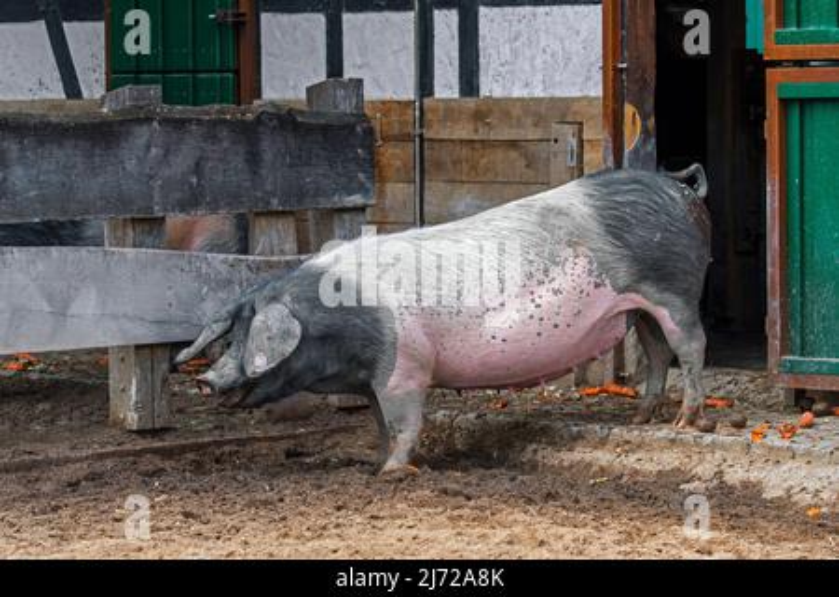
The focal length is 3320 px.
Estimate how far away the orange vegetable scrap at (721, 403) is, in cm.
1447.8
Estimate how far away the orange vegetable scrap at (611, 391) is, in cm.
1511.6
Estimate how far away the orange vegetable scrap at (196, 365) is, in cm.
1658.8
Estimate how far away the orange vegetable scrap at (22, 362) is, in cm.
1733.6
